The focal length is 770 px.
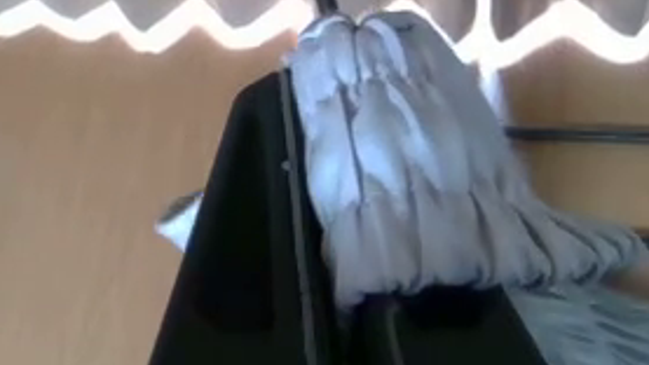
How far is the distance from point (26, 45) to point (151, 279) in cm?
54.4

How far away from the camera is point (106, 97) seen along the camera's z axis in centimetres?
136.8

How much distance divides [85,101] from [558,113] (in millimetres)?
814

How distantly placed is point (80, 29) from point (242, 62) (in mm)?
337

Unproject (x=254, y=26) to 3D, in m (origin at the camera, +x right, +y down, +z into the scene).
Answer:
(-0.126, -0.273, 1.317)

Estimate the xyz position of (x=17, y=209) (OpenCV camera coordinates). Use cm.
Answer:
(-55.4, 4.8, 134.2)

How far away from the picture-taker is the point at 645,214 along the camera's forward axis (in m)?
1.153

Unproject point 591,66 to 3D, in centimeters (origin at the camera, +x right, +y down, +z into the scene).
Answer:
(40.8, -18.2, 122.0)

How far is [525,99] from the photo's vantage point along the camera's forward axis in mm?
1224

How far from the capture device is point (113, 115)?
135.6cm

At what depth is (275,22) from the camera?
130.4cm

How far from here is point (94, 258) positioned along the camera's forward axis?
1.289 m

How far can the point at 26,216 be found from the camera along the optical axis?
1334 millimetres

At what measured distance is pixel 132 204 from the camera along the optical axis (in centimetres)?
130.3

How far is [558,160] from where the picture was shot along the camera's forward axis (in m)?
1.189
